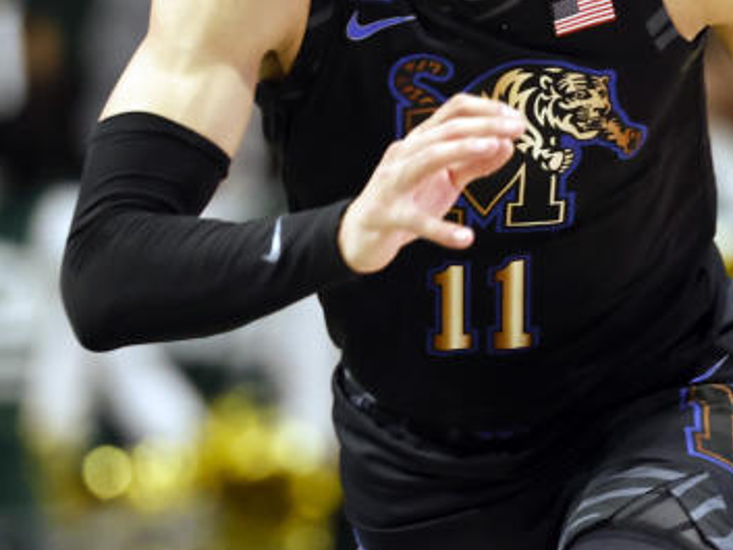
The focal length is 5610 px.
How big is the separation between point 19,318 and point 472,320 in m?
6.77

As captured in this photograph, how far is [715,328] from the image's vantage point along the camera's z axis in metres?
8.83

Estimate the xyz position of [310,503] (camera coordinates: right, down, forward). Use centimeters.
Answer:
(-15, 60, 1470)

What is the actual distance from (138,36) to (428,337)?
784cm

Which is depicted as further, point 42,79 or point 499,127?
point 42,79

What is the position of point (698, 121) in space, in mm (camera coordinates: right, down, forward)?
(520, -241, 8781)

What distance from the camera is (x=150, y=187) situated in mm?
7874

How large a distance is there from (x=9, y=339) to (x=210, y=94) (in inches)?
283

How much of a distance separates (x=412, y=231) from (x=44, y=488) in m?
8.15

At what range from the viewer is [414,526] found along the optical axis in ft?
29.0

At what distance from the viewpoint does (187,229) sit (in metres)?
7.68

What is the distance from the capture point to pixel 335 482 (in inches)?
577

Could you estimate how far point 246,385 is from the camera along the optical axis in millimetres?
15259

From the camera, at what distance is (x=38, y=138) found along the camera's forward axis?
50.8 feet

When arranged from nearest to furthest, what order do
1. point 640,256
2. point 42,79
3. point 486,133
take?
point 486,133 → point 640,256 → point 42,79

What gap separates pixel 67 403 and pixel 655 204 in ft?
22.0

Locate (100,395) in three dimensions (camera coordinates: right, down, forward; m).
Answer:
(-0.73, 0.33, 15.46)

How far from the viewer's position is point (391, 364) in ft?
28.7

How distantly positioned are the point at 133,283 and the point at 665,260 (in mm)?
1273

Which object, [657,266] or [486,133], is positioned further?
[657,266]

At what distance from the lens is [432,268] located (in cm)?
849

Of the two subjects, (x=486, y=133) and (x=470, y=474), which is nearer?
(x=486, y=133)

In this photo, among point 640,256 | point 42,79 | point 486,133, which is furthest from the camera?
point 42,79
